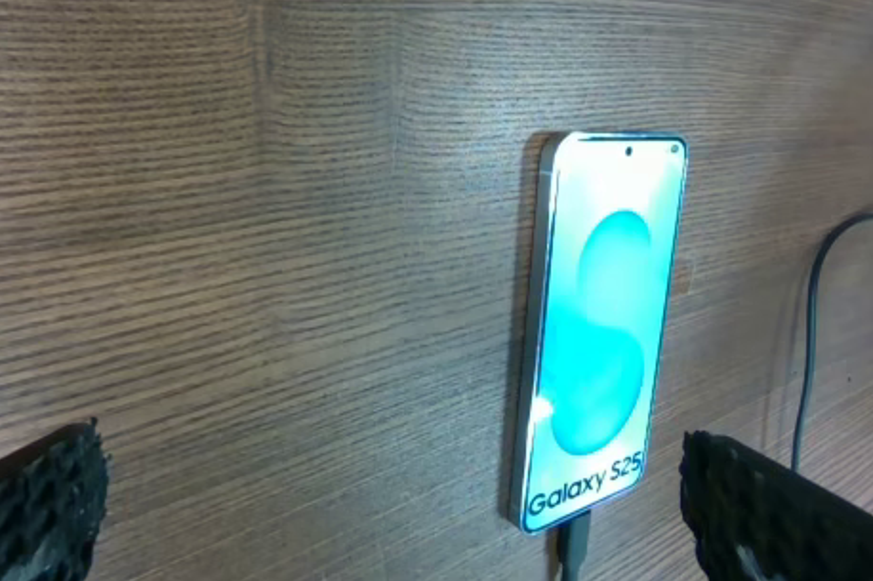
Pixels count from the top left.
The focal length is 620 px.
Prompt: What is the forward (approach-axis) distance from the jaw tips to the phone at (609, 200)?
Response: 12.2 cm

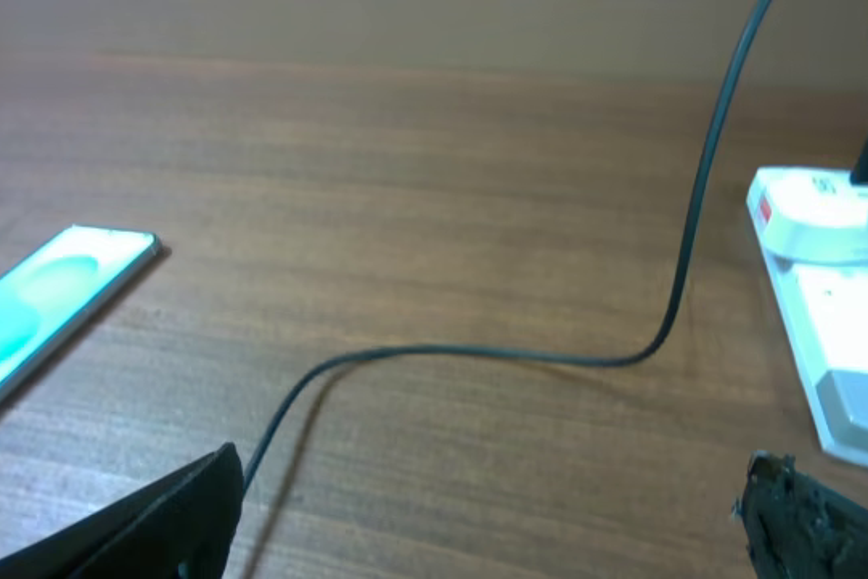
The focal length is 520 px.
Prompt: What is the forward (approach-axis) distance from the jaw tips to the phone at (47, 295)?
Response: 18.1 cm

